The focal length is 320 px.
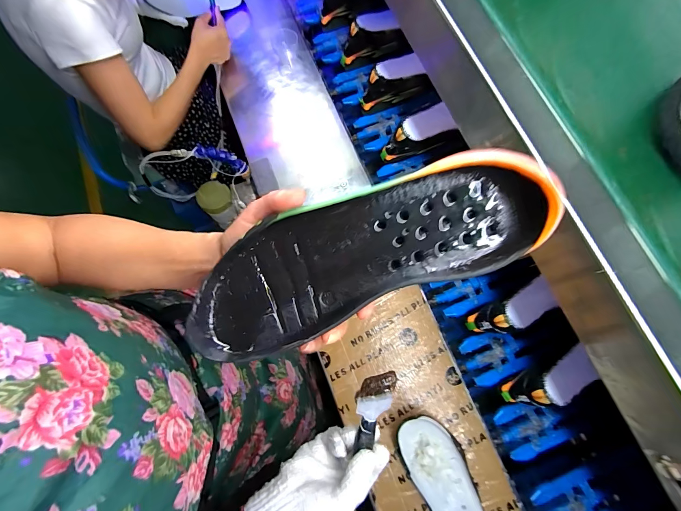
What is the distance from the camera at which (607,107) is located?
283 mm

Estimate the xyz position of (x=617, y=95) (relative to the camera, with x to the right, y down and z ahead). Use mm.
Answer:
(250, -145, 285)

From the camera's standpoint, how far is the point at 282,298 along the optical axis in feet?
0.815

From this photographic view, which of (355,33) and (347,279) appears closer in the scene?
(347,279)

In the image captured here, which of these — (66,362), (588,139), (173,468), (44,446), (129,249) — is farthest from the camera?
(129,249)

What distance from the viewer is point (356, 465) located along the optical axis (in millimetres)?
323

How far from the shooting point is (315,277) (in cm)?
24.5

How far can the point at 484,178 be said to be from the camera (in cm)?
20.6

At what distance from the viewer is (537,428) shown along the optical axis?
57.9 cm

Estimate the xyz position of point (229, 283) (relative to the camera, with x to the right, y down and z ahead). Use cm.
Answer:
(-8.7, 2.2, 24.7)

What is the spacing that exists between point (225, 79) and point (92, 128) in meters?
0.895

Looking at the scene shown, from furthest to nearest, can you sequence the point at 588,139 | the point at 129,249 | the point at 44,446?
1. the point at 129,249
2. the point at 588,139
3. the point at 44,446

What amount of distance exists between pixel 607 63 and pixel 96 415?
495 mm

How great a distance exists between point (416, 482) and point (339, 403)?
0.177 meters

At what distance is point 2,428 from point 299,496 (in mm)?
263

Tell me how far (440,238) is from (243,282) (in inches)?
6.01

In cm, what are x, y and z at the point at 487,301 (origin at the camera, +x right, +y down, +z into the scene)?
(29.9, 9.4, 64.1)

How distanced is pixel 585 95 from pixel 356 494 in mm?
441

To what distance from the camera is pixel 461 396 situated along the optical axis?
572 mm

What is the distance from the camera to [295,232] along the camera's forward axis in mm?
240

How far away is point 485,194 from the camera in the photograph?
8.25 inches

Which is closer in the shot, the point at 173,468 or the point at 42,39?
the point at 173,468
